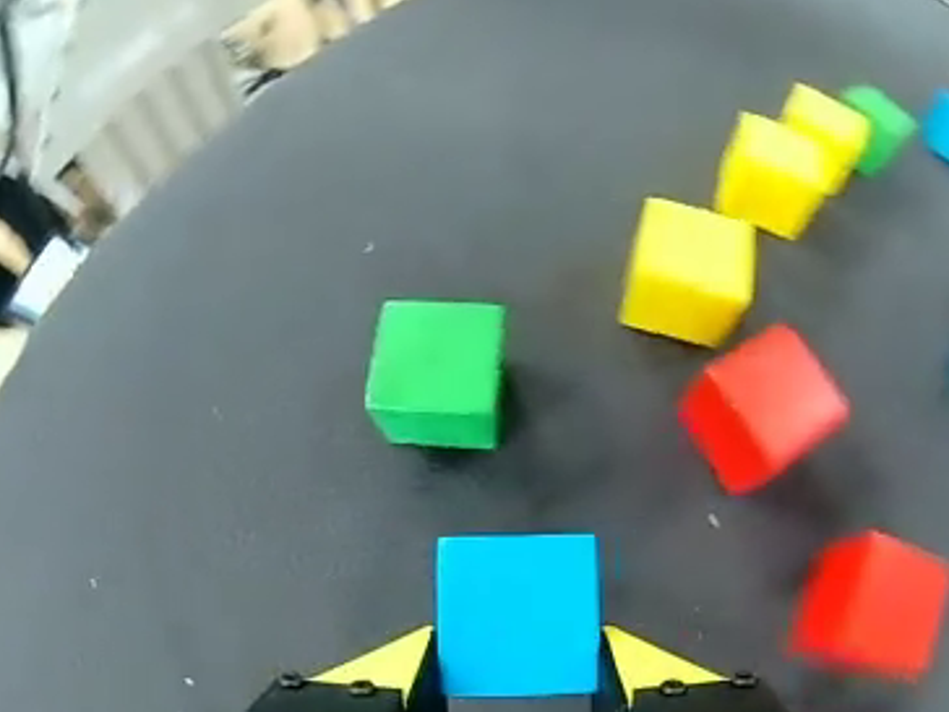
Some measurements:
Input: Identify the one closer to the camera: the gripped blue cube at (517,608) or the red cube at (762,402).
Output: The gripped blue cube
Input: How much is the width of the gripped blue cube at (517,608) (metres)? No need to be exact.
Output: 0.03 m
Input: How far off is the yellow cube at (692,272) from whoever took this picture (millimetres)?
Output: 138 mm
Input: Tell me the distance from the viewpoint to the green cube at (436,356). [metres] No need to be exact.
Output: 0.13 m
